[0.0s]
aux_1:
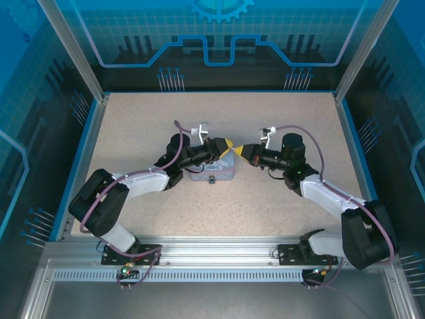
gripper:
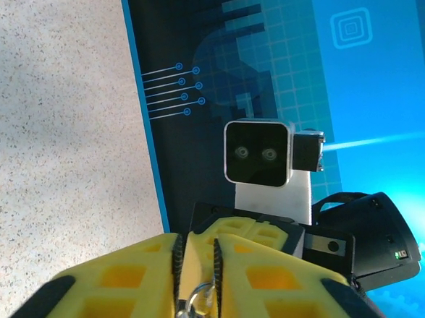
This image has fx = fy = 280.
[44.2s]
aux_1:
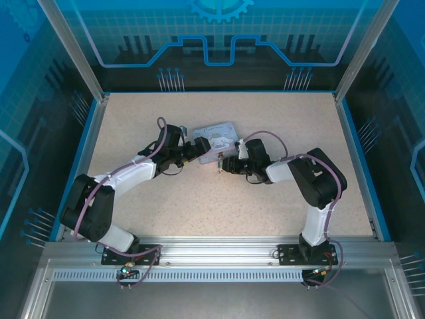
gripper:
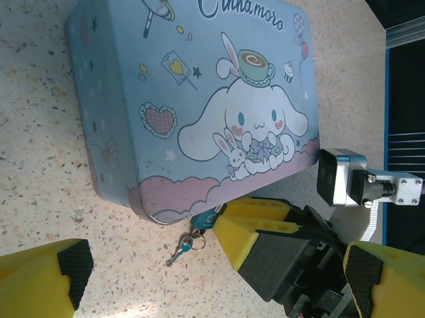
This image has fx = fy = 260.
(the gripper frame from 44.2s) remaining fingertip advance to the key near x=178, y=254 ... 86 millimeters
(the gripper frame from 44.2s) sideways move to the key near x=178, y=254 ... left 31 millimeters
